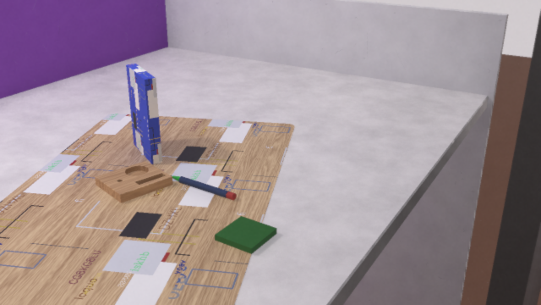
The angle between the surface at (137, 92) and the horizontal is 90°.
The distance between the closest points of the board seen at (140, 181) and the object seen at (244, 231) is 14.5 centimeters.
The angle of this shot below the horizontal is 23°.
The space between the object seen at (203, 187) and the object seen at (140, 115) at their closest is 5.9 centimeters.
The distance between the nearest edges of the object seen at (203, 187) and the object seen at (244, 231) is 5.4 centimeters.
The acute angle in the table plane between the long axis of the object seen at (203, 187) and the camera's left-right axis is 33°.
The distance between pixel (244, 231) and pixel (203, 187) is 13.4 centimeters.
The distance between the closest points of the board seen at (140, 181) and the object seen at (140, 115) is 1.5 centimeters.
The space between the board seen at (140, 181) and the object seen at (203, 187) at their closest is 0.6 centimeters.
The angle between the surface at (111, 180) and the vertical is 90°.
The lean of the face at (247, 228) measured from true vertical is 90°.
